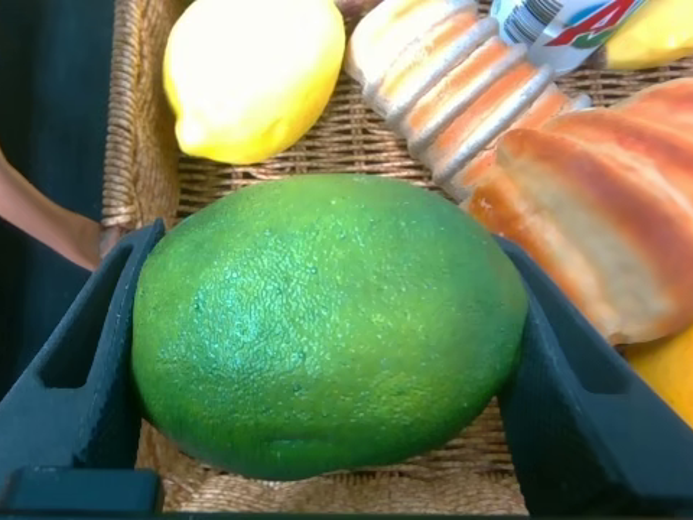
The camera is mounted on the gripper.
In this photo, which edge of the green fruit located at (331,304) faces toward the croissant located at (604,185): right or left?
Right
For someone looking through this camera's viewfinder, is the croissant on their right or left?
Right
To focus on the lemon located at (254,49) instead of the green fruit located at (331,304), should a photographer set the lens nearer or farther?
Farther
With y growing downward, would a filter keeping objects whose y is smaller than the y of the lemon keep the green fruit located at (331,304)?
No
